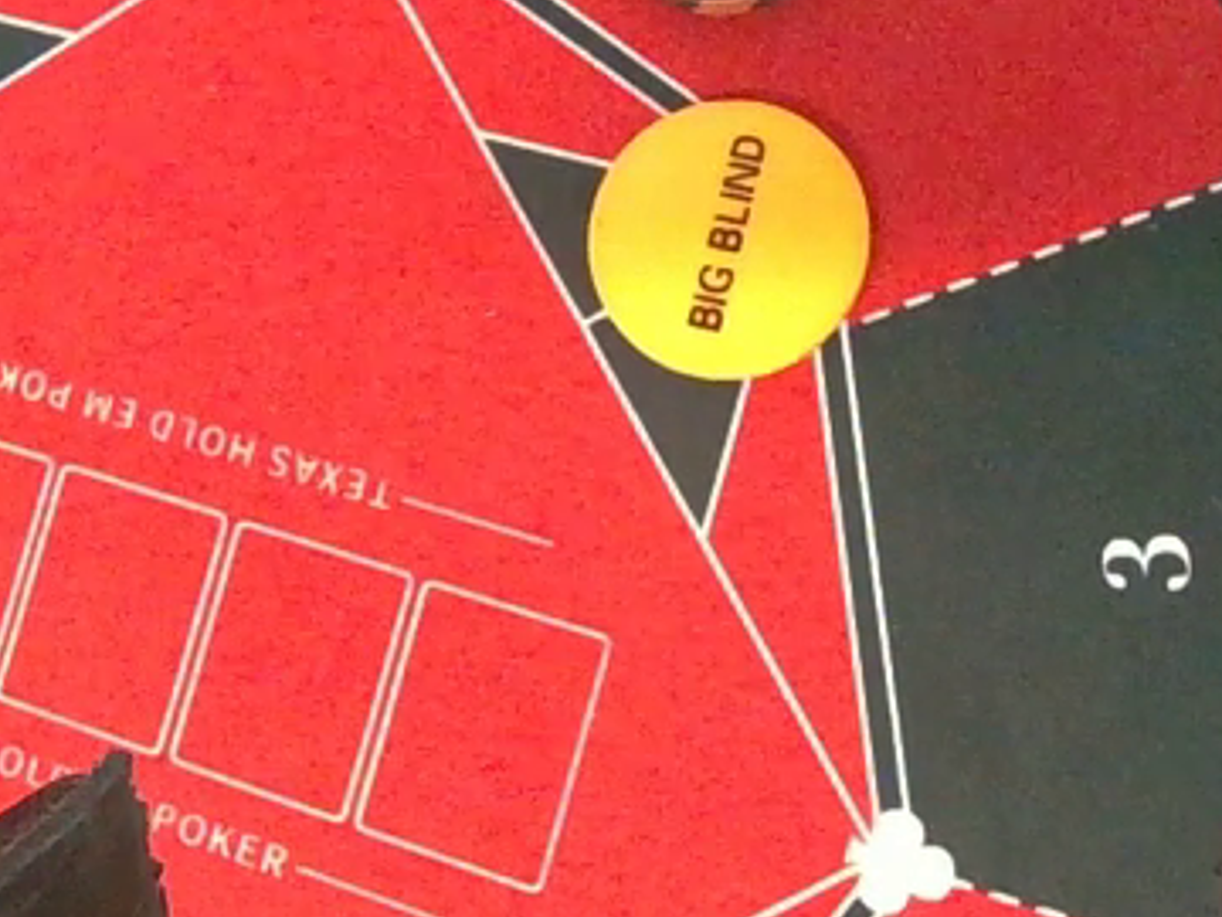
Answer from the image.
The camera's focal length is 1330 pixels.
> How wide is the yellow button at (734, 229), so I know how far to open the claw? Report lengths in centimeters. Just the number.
4.8
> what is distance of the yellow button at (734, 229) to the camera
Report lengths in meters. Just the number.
0.229
